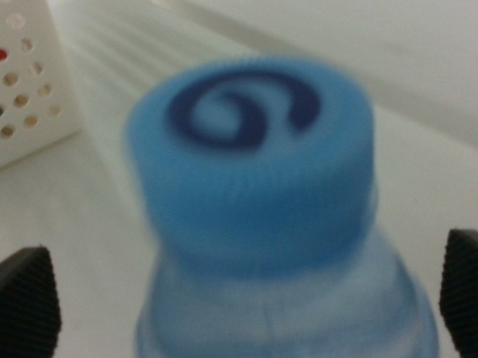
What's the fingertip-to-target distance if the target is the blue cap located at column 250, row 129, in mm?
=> The blue cap located at column 250, row 129 is 208 mm away.
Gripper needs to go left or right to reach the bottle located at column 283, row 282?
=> Right, no doubt.
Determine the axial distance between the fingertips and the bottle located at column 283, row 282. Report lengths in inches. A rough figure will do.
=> Approx. 4 in.
